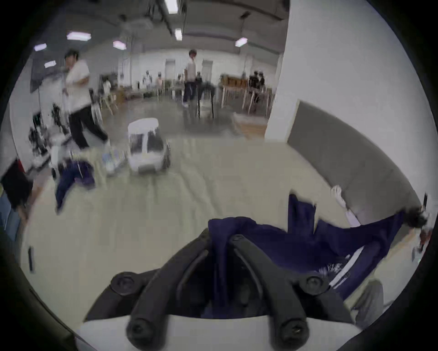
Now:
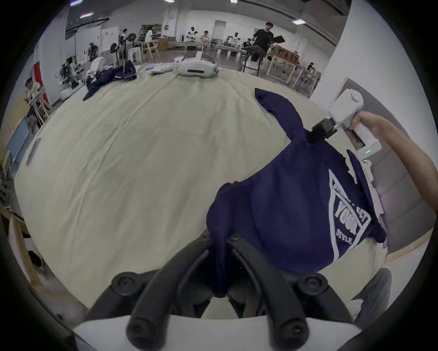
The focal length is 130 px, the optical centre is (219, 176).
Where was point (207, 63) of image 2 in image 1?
[155, 155]
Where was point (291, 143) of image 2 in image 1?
hidden
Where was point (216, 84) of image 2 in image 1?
[169, 181]
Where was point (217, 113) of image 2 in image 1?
[176, 239]
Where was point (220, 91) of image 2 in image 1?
[173, 197]
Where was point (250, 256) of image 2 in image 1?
on the gripper
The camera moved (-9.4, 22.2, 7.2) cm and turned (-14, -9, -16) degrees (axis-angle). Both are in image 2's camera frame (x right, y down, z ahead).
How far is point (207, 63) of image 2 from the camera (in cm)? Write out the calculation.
In image 1: (155, 155)
Lens distortion: too large to triangulate
Depth ≈ 42.2 cm
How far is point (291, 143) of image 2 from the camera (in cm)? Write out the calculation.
In image 1: hidden, so can't triangulate
Depth ≈ 29.2 cm
